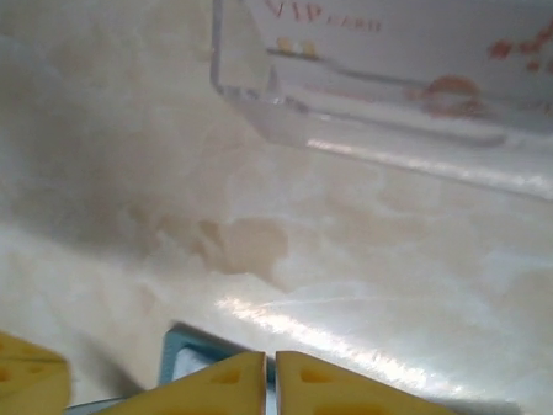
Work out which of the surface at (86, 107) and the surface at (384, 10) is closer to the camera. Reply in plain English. The surface at (384, 10) is in front.
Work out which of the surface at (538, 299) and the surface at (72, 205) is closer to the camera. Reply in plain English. The surface at (538, 299) is in front.
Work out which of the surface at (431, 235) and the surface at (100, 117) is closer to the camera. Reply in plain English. The surface at (431, 235) is in front.
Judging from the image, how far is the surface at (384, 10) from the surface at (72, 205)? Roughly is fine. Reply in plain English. Estimated: 17 centimeters.
